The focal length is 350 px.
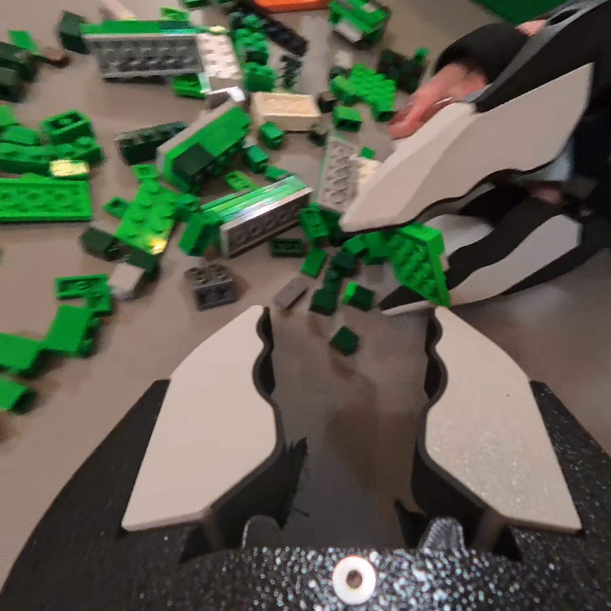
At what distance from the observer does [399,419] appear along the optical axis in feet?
0.493

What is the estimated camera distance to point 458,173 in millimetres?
120

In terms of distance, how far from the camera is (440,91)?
135 millimetres

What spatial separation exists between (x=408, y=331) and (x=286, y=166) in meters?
0.110

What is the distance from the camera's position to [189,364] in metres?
0.100

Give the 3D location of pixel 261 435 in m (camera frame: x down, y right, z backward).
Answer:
(0.028, -0.009, -0.075)

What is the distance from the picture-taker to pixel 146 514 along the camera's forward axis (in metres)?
0.063

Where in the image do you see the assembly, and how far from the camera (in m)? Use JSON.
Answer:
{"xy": [419, 264], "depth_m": 0.128}

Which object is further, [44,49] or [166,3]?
[166,3]

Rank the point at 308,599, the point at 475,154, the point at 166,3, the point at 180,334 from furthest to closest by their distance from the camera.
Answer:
1. the point at 166,3
2. the point at 180,334
3. the point at 475,154
4. the point at 308,599

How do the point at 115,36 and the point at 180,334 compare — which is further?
the point at 115,36

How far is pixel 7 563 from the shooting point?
0.342 ft

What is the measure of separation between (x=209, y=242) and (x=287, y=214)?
0.040 metres

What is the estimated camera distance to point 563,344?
19.7 cm

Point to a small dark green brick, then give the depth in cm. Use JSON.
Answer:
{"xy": [345, 341], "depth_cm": 15.4}

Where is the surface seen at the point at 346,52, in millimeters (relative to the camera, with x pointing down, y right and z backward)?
(-179, 32, -268)

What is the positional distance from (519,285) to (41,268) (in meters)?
0.196

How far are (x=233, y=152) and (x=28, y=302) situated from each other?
10.4 centimetres

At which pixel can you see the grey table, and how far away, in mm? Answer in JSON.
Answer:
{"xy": [362, 424], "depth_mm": 146}

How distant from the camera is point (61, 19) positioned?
0.194m
